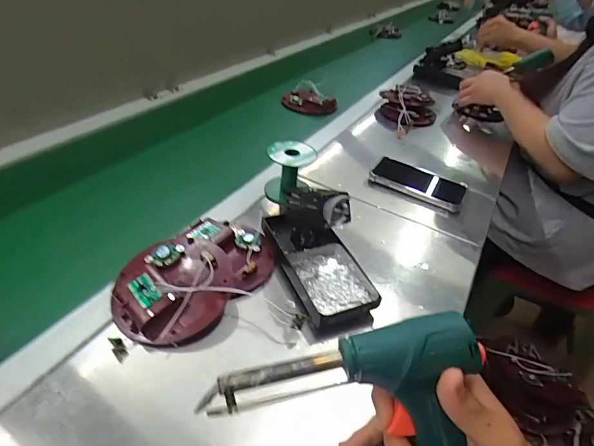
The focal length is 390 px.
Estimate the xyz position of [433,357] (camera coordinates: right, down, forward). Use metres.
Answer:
(0.087, 0.086, 0.251)

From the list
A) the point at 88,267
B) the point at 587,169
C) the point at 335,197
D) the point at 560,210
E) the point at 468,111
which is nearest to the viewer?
the point at 335,197

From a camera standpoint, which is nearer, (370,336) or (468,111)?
(370,336)

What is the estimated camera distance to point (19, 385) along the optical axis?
32.2cm

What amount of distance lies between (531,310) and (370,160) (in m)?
0.827

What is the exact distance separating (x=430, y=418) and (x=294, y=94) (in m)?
0.739

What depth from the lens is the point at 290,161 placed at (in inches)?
20.90

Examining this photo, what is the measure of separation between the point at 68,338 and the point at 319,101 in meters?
0.658

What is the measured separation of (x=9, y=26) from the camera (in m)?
0.903

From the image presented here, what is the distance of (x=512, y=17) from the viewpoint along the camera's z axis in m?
1.541

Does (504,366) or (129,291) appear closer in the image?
(129,291)

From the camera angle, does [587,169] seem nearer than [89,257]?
No

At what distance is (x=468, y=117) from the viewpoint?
2.896 ft

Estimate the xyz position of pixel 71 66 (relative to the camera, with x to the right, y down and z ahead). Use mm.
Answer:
(-559, -387, 969)

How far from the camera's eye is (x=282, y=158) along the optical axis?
0.538 meters

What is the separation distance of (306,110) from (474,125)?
0.390 meters

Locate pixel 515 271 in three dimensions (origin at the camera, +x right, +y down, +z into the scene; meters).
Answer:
(0.523, 0.115, 0.936)

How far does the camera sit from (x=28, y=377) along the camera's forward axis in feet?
1.078

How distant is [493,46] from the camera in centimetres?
140.7

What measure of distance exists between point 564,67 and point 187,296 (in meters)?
0.783

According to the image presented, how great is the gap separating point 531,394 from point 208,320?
598mm

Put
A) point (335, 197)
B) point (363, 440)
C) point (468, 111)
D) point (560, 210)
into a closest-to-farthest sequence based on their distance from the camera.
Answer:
point (363, 440)
point (335, 197)
point (560, 210)
point (468, 111)

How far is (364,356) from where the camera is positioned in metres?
0.252
